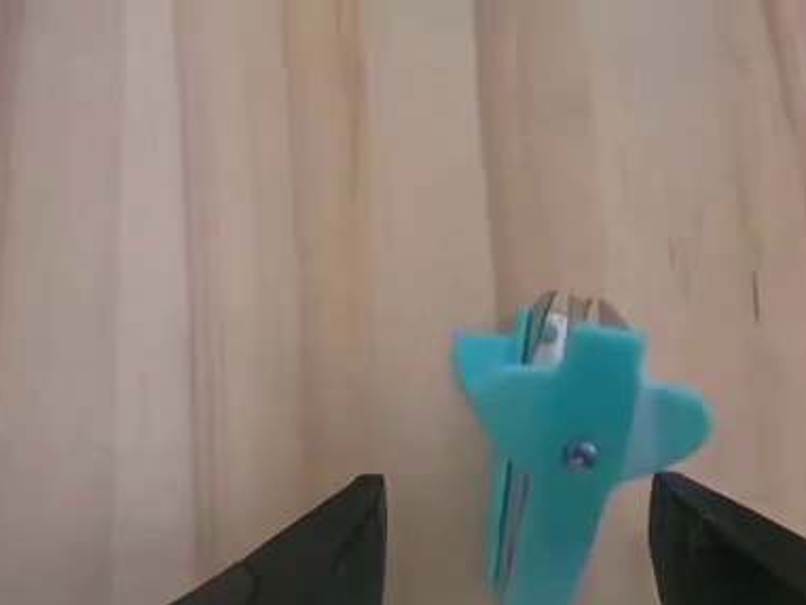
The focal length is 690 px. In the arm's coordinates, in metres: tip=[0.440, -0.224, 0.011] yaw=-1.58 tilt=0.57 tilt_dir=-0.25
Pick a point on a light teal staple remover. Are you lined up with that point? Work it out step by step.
Light teal staple remover: pixel (589, 426)
Where the gripper would land: (525, 500)
Gap right in the picture ~ 0.004 m
Gap up in the picture ~ 0.009 m
Picture right, in the arm's axes = (cos(yaw), sin(yaw)) = (cos(-1.58), sin(-1.58)) = (-0.009, -1.000)
Picture up, in the arm's axes = (-sin(yaw), cos(yaw)) = (1.000, -0.009)
Move = gap right * picture right + gap up * picture up = 0.004 * (-0.009, -1.000) + 0.009 * (1.000, -0.009) = (0.009, -0.004) m
Goal = tip + move = (0.440, -0.224) + (0.009, -0.004) = (0.449, -0.228) m
Length of the move = sqrt(0.009**2 + (-0.004)**2) = 0.010 m
Lined up (within 0.02 m)? 0.010 < 0.02, so yes
